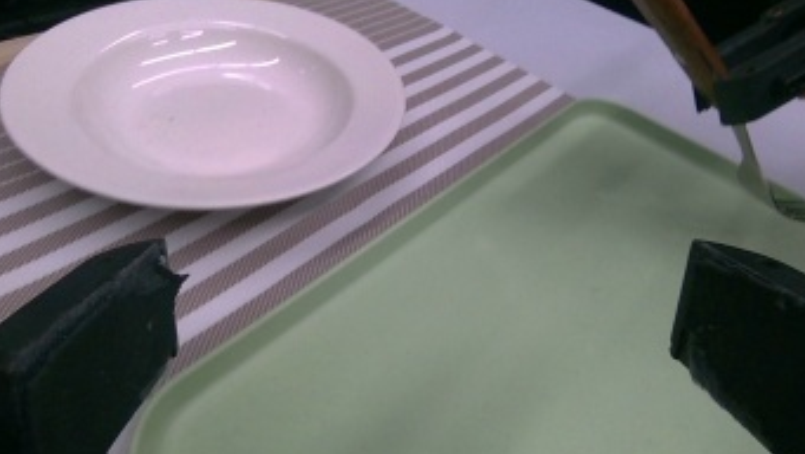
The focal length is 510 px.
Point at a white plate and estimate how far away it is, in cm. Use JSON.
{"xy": [187, 100], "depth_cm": 31.5}
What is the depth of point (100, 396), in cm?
6.7
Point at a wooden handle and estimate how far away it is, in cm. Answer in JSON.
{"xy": [671, 8], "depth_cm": 18.7}
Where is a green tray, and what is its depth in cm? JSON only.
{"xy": [463, 377], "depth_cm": 21.7}
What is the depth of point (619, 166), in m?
0.34
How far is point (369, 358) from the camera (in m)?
0.22
